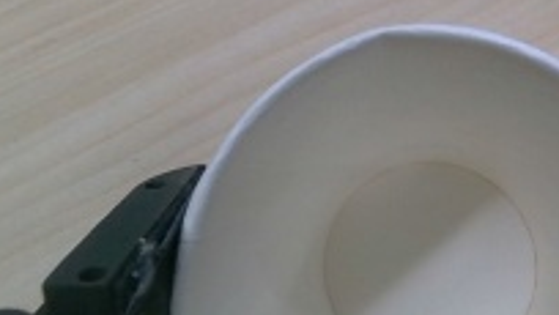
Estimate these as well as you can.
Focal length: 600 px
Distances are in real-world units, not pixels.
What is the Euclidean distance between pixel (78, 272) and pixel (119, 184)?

11.5 centimetres

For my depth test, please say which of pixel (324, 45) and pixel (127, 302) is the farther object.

pixel (324, 45)

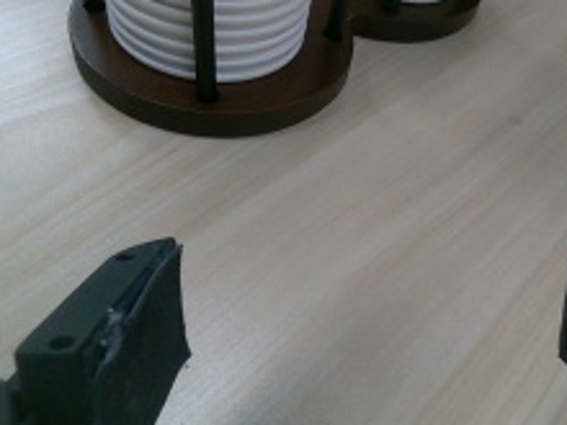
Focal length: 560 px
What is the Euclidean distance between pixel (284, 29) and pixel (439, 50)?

9.1 centimetres

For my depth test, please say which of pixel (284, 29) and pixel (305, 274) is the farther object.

pixel (284, 29)

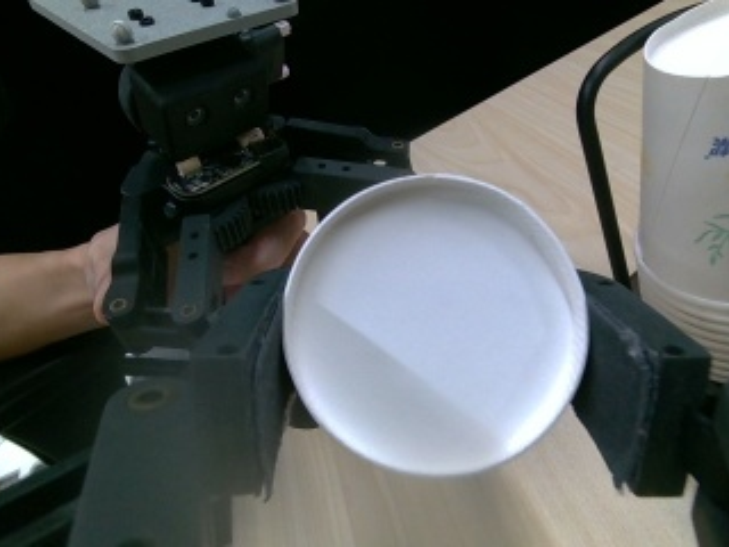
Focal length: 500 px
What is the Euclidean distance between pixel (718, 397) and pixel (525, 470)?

16.0 centimetres

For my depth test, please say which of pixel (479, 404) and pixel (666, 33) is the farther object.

pixel (666, 33)

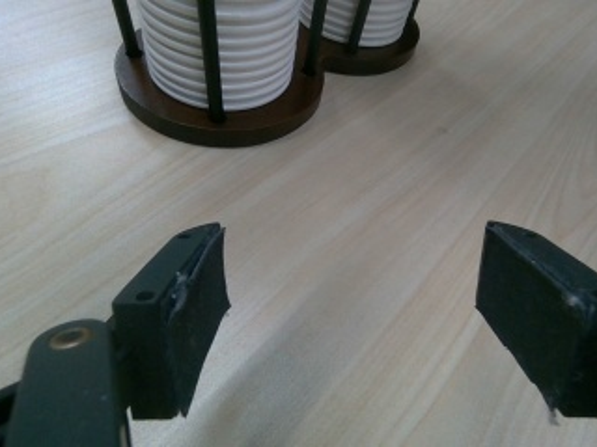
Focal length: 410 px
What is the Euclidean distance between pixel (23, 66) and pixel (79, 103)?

4.2 centimetres

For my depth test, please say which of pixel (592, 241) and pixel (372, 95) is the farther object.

pixel (372, 95)

